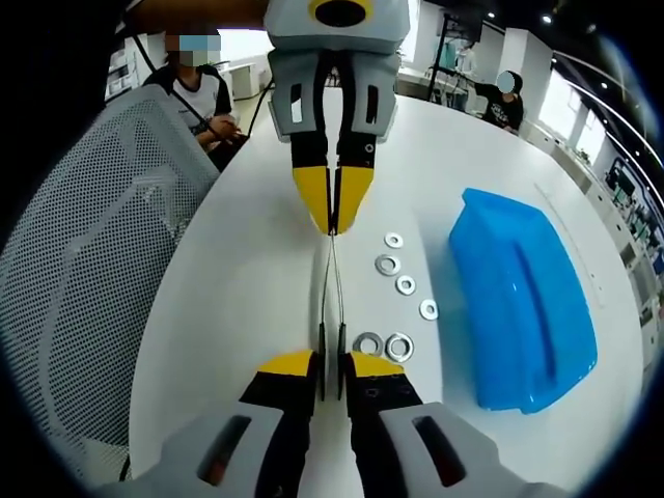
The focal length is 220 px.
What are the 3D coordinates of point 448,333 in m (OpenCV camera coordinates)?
(0.081, 0.056, 0.133)

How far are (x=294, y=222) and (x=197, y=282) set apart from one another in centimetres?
9.6

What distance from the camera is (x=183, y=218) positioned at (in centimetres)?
20.5

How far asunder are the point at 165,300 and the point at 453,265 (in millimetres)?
240

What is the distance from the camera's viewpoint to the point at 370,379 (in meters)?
0.077

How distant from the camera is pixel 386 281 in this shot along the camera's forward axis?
0.514ft

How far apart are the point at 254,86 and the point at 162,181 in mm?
4340

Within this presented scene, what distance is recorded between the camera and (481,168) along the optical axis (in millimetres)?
292

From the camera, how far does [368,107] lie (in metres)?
0.110

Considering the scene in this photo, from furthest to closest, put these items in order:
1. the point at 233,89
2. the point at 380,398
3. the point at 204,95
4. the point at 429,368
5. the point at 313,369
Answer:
the point at 233,89
the point at 204,95
the point at 429,368
the point at 313,369
the point at 380,398

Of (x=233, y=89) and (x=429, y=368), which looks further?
(x=233, y=89)

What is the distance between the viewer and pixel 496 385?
0.288 ft

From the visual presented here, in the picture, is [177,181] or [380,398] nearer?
[380,398]

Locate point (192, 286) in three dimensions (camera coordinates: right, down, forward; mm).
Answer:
(-109, 26, 143)

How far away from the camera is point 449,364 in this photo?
119mm

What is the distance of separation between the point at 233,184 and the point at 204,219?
5.8 centimetres

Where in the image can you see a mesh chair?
[105,260]

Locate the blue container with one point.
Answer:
(524, 296)

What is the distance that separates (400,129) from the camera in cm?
34.8
